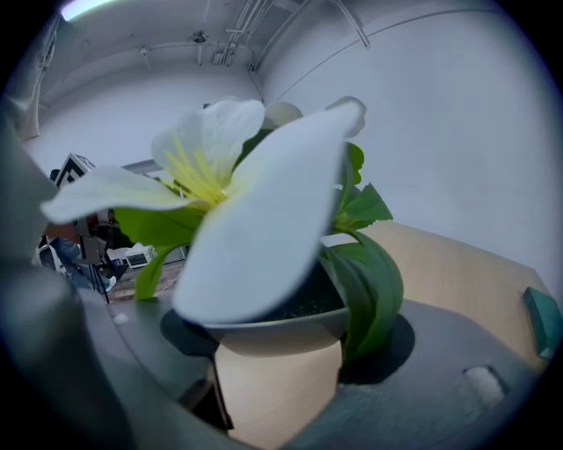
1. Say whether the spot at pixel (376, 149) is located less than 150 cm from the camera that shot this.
Yep
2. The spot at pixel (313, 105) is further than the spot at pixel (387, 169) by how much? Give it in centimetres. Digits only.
31.9
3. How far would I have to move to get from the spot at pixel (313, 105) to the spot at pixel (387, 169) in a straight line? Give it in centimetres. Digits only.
87.9
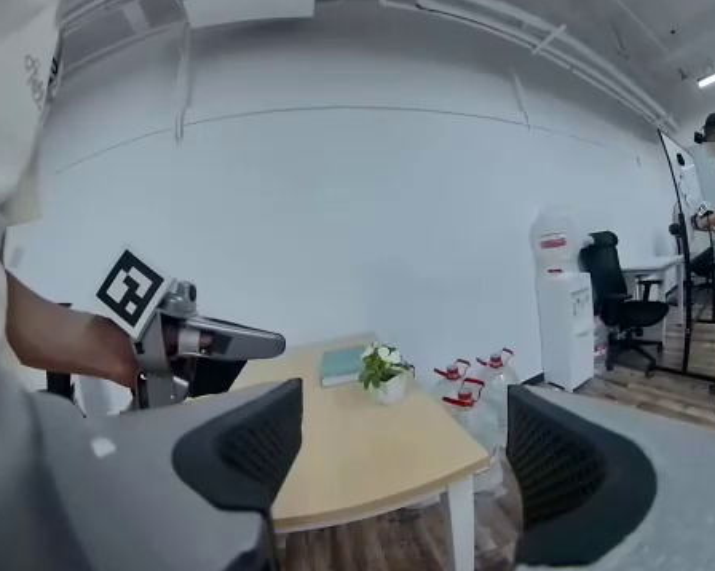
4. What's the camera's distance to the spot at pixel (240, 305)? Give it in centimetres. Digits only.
123.3
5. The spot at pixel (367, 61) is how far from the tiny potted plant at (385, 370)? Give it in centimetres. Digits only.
184.1
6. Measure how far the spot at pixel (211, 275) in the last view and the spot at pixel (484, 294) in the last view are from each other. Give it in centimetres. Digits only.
157.3
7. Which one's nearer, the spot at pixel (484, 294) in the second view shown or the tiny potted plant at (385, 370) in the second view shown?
tiny potted plant at (385, 370) in the second view shown
